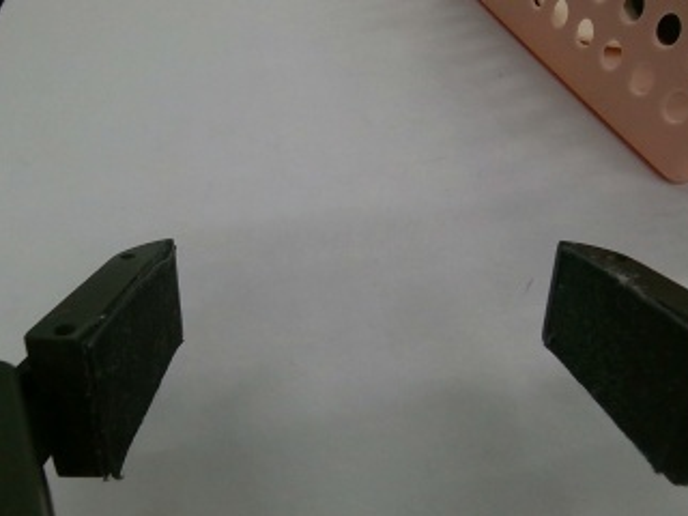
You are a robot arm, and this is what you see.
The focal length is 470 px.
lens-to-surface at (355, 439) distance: 0.11 m.
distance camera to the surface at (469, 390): 0.12 m.
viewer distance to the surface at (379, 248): 0.14 m.
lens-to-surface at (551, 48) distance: 0.19 m.
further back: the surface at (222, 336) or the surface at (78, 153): The surface at (78, 153).
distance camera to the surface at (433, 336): 0.12 m.
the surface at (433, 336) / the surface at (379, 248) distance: 0.03 m.
